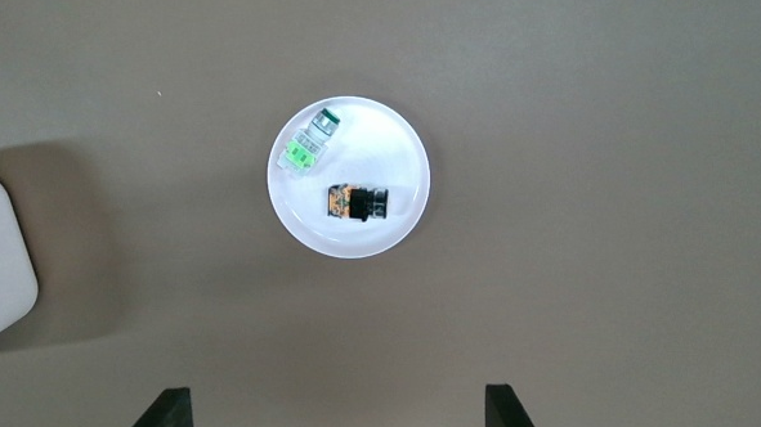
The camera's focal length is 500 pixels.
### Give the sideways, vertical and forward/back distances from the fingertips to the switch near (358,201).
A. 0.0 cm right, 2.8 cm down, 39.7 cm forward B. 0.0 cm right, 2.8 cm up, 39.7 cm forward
B

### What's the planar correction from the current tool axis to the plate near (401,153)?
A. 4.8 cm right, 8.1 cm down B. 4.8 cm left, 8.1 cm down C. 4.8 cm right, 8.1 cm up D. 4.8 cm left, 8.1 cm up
C

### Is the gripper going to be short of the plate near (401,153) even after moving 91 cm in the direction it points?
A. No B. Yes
A

